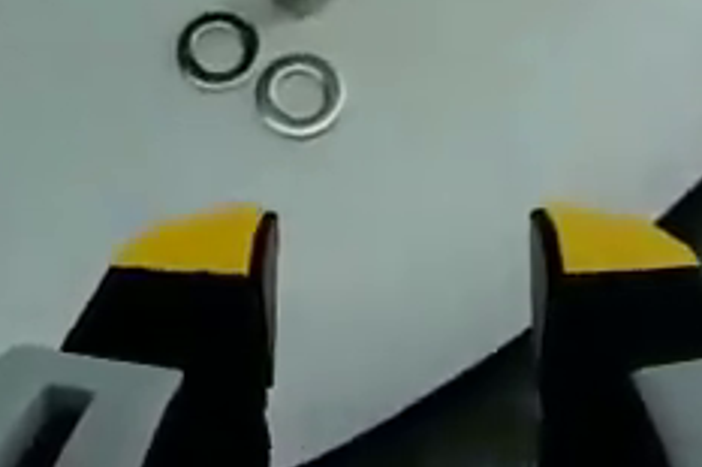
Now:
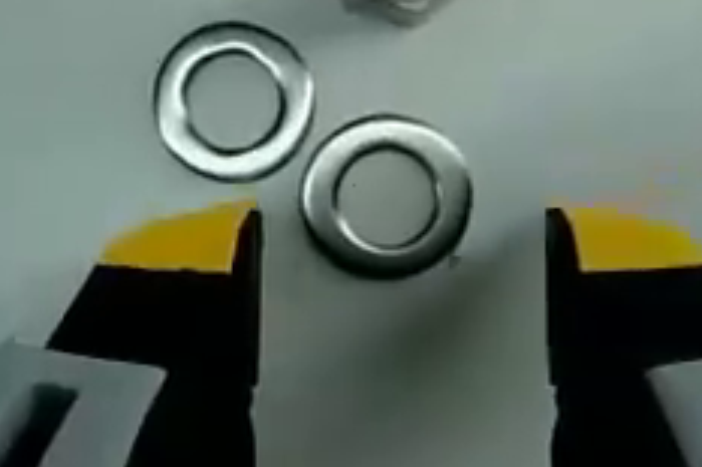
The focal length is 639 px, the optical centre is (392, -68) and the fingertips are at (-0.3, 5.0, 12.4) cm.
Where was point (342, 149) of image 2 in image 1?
[276, 75]
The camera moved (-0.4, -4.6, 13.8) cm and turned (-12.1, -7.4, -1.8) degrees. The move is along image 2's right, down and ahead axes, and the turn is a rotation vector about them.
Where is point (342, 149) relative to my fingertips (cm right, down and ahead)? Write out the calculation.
Match in image 1: (276, 75)
Lens distortion: small
With the camera's turn undone = (276, 75) rotated by (12.1, 7.4, 1.8) degrees = (360, -66)
Disparity in y = -66 - 149 = -215 px
Pixels from centre = -66 - (-68) = 2 px
Depth = (focal length * move down - pixels from centre * move ahead) / disparity = (639 * (-4.6) - 2 * 13.8) / (-215) = (-2939.4 - 27.6) / (-215) = -2967 / (-215) = 13.8 cm
Right of the camera ~ -1.1 cm
Down from the camera ~ 4.9 cm
From the fingertips = (right, down, depth) - fingertips = (-1.1, 4.9, 13.8) - (-0.3, 5.0, 12.4) = (-0.8, -0.1, 1.4) cm
Between the fingers? maybe
